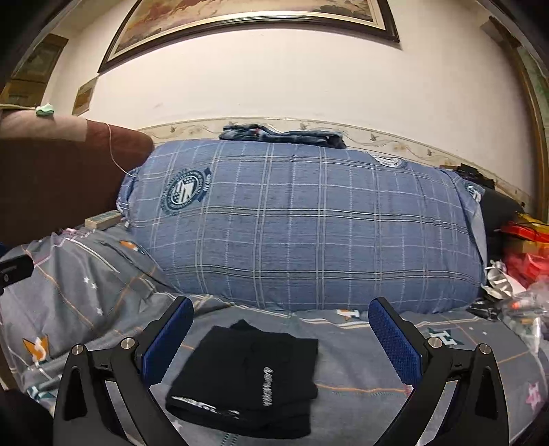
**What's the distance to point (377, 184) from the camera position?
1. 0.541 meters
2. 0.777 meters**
1

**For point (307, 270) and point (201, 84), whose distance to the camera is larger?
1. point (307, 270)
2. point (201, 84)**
2

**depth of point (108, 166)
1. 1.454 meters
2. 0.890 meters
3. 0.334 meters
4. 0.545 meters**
4

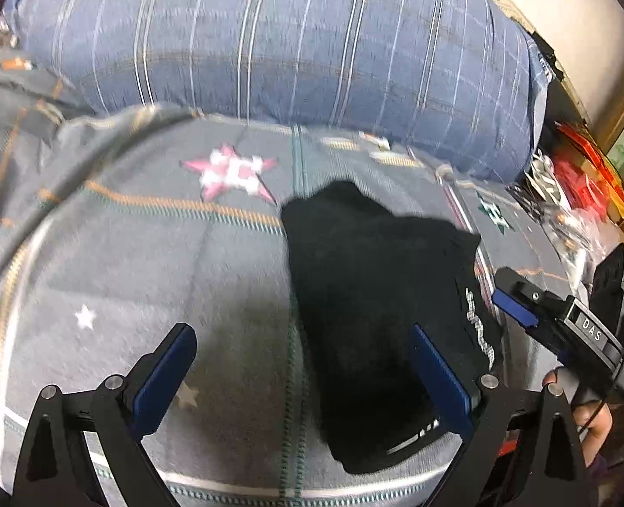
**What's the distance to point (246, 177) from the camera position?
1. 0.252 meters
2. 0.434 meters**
1

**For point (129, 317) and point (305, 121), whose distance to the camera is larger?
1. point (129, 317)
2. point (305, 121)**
2

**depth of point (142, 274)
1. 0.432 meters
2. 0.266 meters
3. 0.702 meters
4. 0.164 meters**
4

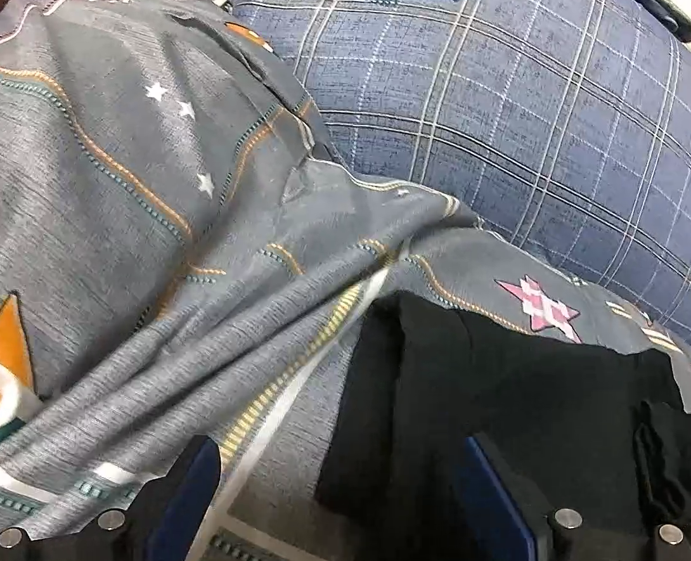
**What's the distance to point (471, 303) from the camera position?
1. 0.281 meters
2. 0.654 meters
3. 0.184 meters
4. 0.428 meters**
1

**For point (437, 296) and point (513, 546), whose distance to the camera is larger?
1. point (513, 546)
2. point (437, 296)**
2

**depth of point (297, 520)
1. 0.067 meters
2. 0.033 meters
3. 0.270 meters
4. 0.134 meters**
4

